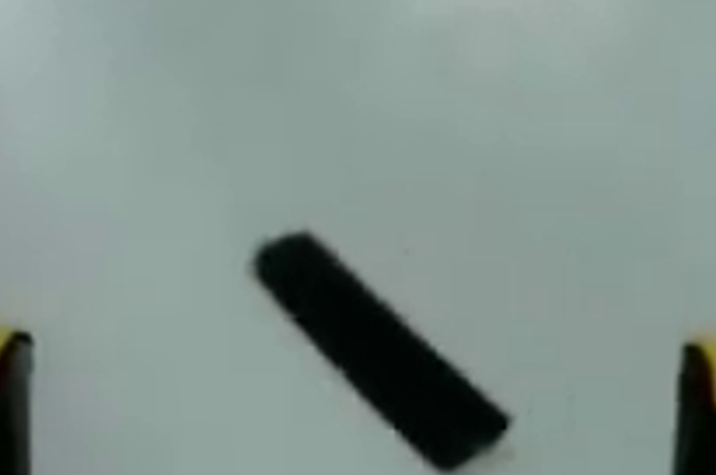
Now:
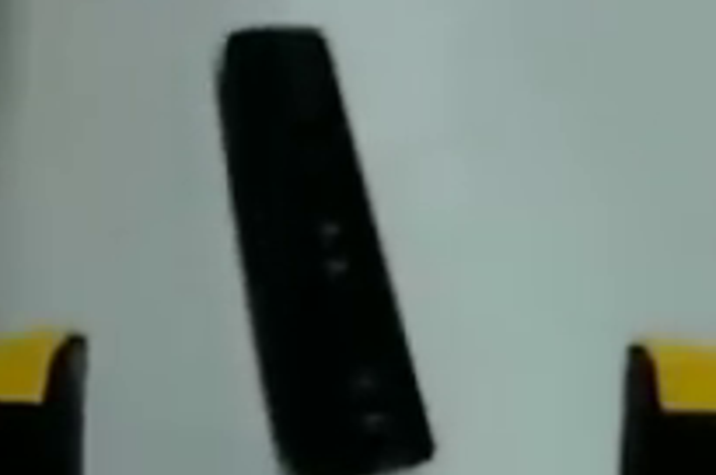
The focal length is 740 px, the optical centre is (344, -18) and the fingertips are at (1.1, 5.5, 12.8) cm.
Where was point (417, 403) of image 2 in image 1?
[481, 395]
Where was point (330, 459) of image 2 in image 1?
[453, 443]
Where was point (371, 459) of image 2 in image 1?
[475, 433]
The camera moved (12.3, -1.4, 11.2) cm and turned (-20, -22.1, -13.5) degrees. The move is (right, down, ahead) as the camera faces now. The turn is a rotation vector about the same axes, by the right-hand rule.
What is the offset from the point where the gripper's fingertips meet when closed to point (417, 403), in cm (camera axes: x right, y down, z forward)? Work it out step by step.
Match in image 1: (481, 395)
Lens distortion: large, but it has little effect on this depth
With the camera's turn undone = (481, 395) rotated by (20, 22.1, 13.5) degrees = (696, 184)
Parallax in x = 696 - 417 = 279 px
Pixels from centre = 696 - 344 = 352 px
Depth = (focal length * move right - pixels from centre * move ahead) / parallax = (740 * 12.3 - 352 * 11.2) / 279 = (9102 - 3942.4) / 279 = 5159.6 / 279 = 18.5 cm
Right of the camera ≈ 2.1 cm
Down from the camera ≈ 11.9 cm
From the fingertips = (right, down, depth) - fingertips = (2.1, 11.9, 18.5) - (1.1, 5.5, 12.8) = (1.0, 6.4, 5.7) cm
If I closed now, would that point be between the fingertips? no
